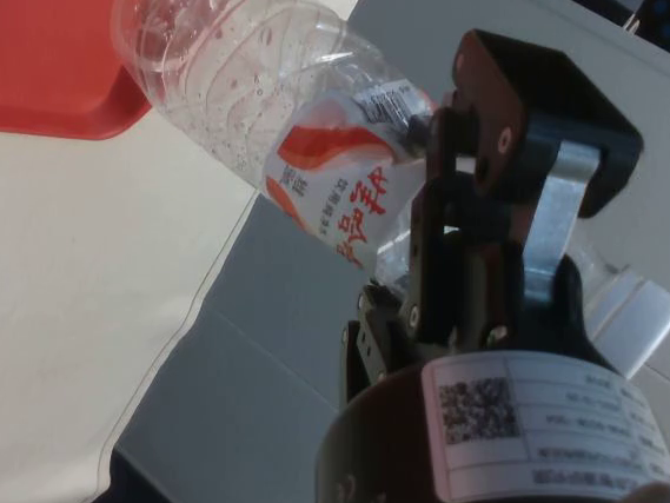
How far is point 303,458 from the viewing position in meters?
1.286

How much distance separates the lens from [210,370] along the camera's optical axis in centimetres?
134.2

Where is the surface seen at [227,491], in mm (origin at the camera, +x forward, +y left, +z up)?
(1353, 203, -456)

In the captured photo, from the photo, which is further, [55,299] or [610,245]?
[610,245]

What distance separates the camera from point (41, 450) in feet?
2.138

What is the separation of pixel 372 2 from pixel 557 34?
1.007 ft

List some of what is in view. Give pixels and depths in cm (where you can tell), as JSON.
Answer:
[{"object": "bottle", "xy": [259, 78]}, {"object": "tray", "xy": [24, 54], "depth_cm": 38.3}]

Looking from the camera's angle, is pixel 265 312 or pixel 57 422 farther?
pixel 265 312

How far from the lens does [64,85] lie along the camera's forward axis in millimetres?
419

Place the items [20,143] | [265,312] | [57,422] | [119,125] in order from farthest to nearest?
[265,312] > [57,422] > [119,125] > [20,143]

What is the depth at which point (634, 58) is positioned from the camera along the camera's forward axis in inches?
43.51

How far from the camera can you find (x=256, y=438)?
132.0 cm

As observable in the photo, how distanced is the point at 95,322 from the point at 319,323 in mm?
686

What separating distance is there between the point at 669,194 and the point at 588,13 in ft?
1.006

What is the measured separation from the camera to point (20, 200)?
1.467 feet

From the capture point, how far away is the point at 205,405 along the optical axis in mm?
1354

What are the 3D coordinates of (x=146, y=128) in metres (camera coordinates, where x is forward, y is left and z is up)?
(0.505, 0.132, 0.086)

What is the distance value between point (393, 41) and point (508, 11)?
187 mm
